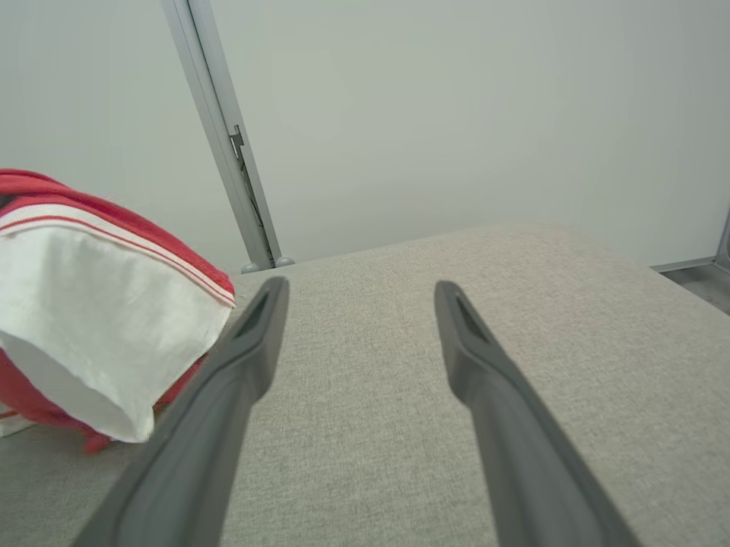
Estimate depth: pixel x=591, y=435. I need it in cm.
From the viewpoint of this photo, pixel x=591, y=435 is 19.8 centimetres away.
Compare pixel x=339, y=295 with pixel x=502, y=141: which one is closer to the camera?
Between pixel x=339, y=295 and pixel x=502, y=141, the one closer to the camera is pixel x=339, y=295.
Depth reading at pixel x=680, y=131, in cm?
From the lens, pixel x=680, y=131 is about 65.8 centimetres away.
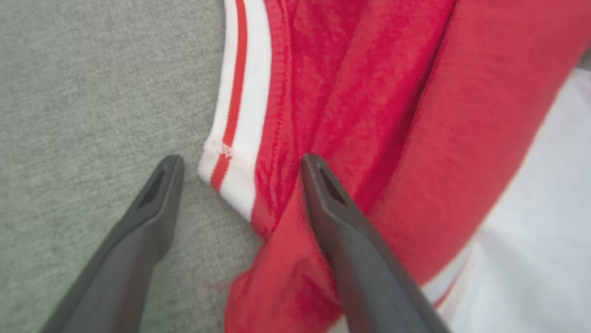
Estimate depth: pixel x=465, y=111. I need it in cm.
From the viewpoint of this photo, pixel x=465, y=111 is 9.7 centimetres away.
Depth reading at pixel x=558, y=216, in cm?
From the lens, pixel x=558, y=216 is about 11.3 centimetres away.
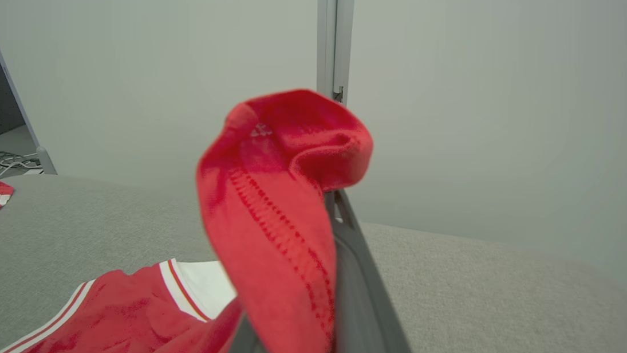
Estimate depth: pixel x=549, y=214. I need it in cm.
From the viewpoint of this photo, pixel x=549, y=214 is 56.8 centimetres away.
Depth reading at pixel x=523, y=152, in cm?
From the lens, pixel x=523, y=152 is about 52.7 centimetres away.
